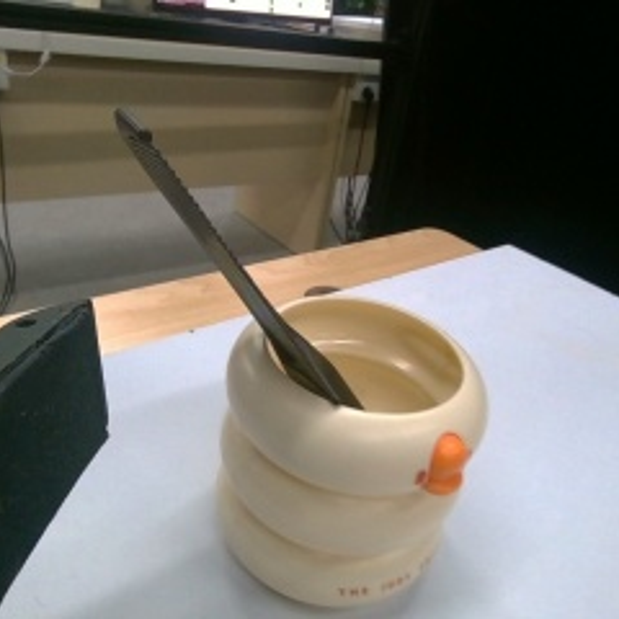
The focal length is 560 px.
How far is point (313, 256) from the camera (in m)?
0.575
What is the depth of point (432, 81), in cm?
140.7
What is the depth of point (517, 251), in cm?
61.0
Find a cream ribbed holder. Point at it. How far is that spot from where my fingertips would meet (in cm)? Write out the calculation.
Where the fingertips would meet: pixel (369, 319), depth ≈ 11.2 cm
Cream ribbed holder: pixel (341, 478), depth ≈ 18.9 cm
Ahead = object depth - fingertip depth = 18.9 - 11.2 = 7.7 cm
Right of the fingertips ≈ -0.2 cm
Down from the fingertips ≈ 5.5 cm
Total distance = √(ahead² + right² + down²) = √(7.7² + (-0.2)² + 5.5²) = 9.5 cm
